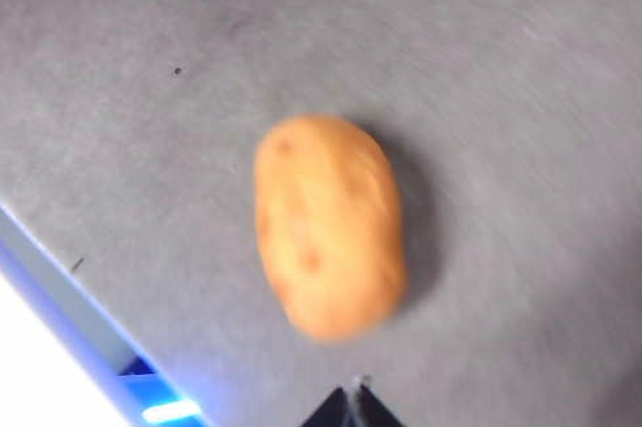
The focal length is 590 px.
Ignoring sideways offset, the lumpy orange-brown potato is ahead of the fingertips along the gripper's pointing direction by 10 centimetres.
